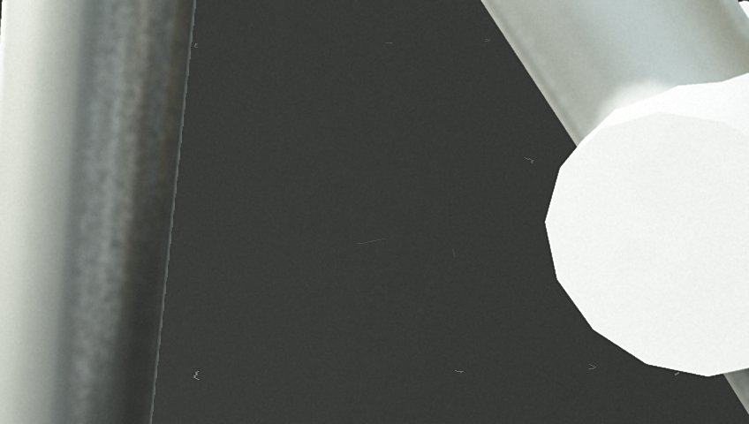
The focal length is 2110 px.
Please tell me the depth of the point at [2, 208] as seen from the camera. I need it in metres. 0.507 metres
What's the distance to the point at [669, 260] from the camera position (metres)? 0.420 metres
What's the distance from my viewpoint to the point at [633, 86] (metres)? 0.418 metres
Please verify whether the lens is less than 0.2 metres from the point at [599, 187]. No
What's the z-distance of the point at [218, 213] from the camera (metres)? 1.023 metres
